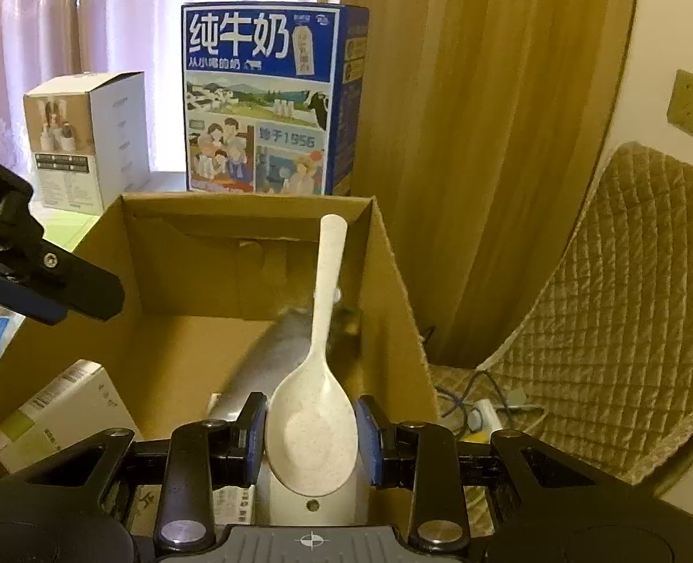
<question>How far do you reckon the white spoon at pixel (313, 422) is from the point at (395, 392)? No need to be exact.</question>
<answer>Best guess: 112 mm.</answer>
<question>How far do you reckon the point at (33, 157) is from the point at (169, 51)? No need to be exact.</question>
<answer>Best guess: 991 mm.</answer>
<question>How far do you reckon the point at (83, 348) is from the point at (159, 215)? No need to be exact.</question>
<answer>Best guess: 129 mm.</answer>
